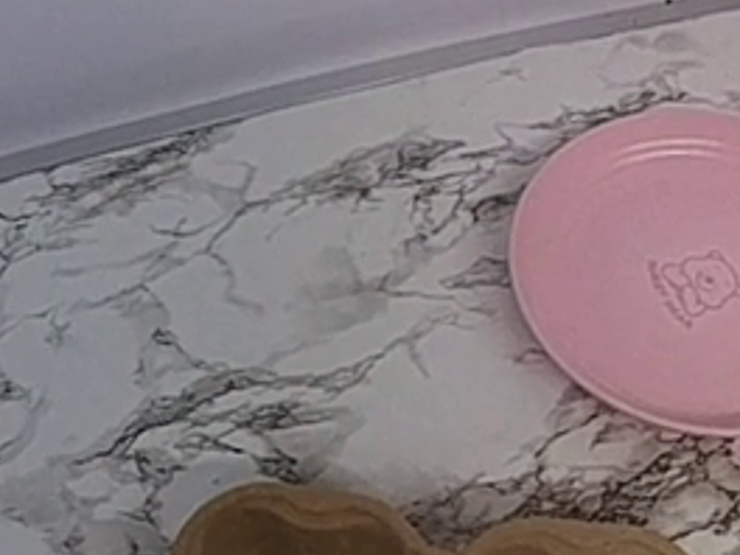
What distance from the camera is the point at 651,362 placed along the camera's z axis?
1.430 ft

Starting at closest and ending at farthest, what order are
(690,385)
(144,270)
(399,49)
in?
1. (690,385)
2. (144,270)
3. (399,49)

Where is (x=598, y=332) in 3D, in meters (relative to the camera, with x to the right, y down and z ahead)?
(0.110, 0.027, 0.448)

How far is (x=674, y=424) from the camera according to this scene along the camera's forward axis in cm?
39.2

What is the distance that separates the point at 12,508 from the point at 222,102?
0.939 feet

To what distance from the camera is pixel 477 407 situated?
43.9cm

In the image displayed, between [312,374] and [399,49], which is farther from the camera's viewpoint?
[399,49]

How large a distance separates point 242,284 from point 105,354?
82 millimetres

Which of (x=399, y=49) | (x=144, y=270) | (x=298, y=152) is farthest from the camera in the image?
(x=399, y=49)

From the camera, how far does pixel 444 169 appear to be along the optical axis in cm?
53.2

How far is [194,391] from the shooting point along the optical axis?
1.515 ft

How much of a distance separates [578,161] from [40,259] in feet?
1.01

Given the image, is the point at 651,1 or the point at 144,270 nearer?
the point at 144,270

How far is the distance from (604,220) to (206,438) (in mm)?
231

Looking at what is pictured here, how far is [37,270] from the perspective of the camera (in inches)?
20.50

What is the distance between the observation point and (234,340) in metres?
0.48

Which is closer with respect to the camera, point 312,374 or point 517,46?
point 312,374

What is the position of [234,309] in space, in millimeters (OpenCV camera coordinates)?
(-71, 17, 490)

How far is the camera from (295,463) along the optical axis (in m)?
0.43

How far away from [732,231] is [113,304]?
1.094 feet

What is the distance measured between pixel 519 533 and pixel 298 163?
272 millimetres

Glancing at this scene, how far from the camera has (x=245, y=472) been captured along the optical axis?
0.43m

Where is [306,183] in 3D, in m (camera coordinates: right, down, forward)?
(-0.036, -0.054, 0.537)
